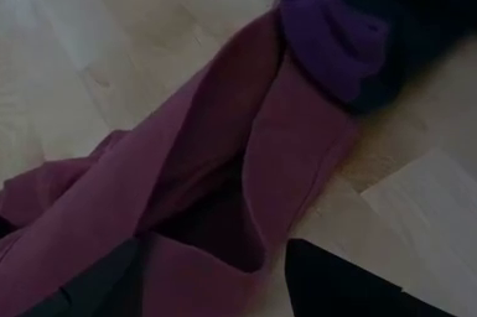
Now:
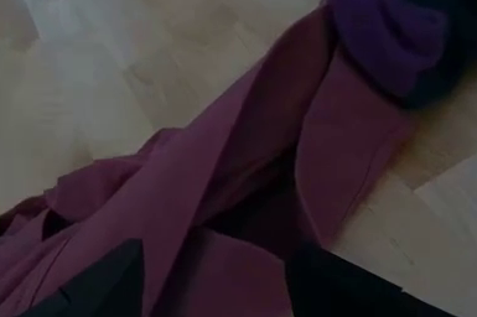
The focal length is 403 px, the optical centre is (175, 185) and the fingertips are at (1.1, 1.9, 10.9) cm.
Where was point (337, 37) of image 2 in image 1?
[286, 42]
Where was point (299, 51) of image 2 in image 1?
[247, 54]
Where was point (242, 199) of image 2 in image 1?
[191, 203]
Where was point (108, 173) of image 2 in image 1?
[56, 176]
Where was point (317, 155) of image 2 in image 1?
[265, 159]
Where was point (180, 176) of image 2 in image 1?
[124, 180]
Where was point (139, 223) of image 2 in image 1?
[85, 227]
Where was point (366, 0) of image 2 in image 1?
[312, 6]
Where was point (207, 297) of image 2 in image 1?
[154, 303]
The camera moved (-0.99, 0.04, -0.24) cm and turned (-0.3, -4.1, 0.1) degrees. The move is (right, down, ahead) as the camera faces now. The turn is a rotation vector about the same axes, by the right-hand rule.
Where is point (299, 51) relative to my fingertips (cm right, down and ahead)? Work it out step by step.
In image 1: (247, 54)
Lens distortion: small
Corrected for the turn = (247, 54) rotated by (0.3, 4.1, -0.1) degrees = (277, 49)
Parallax in x = 277 − 299 = -22 px
Pixels from centre = 277 − 175 = 102 px
Depth = (focal length × move right − pixels from centre × move ahead) / parallax = (403 × (-0.99) − 102 × (-0.24)) / (-22) = (-398.97 − (-24.48)) / (-22) = -374.49 / (-22) = 17.0 cm
Right of the camera = (x − centre x) × depth / focal length = (299 − 175) × 17.0 / 403 = 5.2 cm
Down from the camera = (y − centre y) × depth / focal length = (51 − 185) × 17.0 / 403 = -5.7 cm
From the fingertips = (right, down, depth) − fingertips = (5.2, -5.7, 17.0) − (1.1, 1.9, 10.9) = (4.1, -7.6, 6.1) cm
Between the fingers? no
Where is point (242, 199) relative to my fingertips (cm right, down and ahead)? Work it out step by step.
In image 1: (191, 203)
Lens distortion: small
Corrected for the turn = (191, 203) rotated by (0.3, 4.1, -0.1) degrees = (220, 201)
Parallax in x = 220 − 242 = -22 px
Pixels from centre = 220 − 175 = 45 px
Depth = (focal length × move right − pixels from centre × move ahead) / parallax = (403 × (-0.99) − 45 × (-0.24)) / (-22) = (-398.97 − (-10.8)) / (-22) = -388.17 / (-22) = 17.6 cm
Right of the camera = (x − centre x) × depth / focal length = (242 − 175) × 17.6 / 403 = 2.9 cm
Down from the camera = (y − centre y) × depth / focal length = (199 − 185) × 17.6 / 403 = 0.6 cm
From the fingertips = (right, down, depth) − fingertips = (2.9, 0.6, 17.6) − (1.1, 1.9, 10.9) = (1.8, -1.3, 6.7) cm
Between the fingers? no
